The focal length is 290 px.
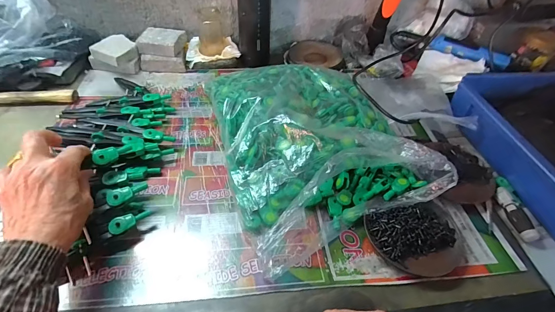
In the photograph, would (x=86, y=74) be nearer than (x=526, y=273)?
No

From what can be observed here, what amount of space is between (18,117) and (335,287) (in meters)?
0.559

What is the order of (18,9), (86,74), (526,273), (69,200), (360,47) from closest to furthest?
1. (69,200)
2. (526,273)
3. (18,9)
4. (86,74)
5. (360,47)

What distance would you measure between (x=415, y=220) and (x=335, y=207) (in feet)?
0.315

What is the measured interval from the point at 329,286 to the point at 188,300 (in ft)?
0.493

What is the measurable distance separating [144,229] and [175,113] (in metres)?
0.229

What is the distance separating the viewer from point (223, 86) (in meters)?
0.481

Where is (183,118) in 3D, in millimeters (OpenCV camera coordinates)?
(-163, -65, 507)

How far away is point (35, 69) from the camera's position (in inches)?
20.95

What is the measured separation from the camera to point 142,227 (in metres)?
0.359

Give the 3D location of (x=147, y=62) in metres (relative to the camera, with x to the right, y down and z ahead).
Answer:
(-0.268, -0.195, 0.601)

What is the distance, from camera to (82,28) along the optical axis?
0.614 m

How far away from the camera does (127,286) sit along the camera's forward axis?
30.8cm

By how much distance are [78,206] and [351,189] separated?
326 millimetres

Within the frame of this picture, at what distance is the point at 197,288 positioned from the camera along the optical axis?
31.2cm

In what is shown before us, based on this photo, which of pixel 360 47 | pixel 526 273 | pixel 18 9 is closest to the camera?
pixel 526 273

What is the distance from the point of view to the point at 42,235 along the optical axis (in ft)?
0.798

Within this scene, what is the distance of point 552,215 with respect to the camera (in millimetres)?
374

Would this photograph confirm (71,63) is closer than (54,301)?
No

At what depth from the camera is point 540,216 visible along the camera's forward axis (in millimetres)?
395

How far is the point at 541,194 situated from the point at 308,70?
0.372m

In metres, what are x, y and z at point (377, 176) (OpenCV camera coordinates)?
(0.145, 0.030, 0.420)

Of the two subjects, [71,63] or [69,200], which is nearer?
[69,200]
